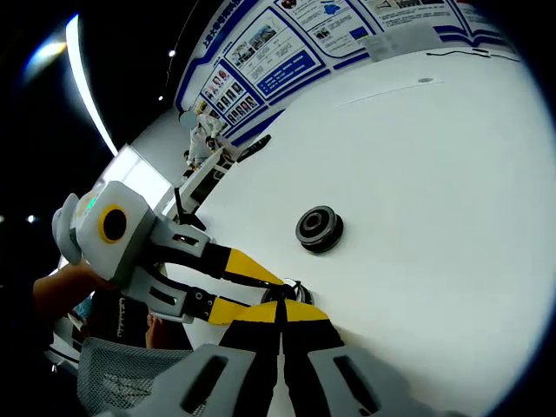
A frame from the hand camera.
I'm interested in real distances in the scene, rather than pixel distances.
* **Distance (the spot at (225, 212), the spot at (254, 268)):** 285 millimeters
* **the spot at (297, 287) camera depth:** 132 millimeters
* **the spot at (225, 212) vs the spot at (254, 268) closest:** The spot at (254, 268)
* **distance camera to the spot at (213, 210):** 471 millimeters
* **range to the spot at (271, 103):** 2447 millimeters
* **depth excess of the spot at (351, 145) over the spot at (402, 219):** 119 millimeters
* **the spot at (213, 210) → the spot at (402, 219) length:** 446 millimeters
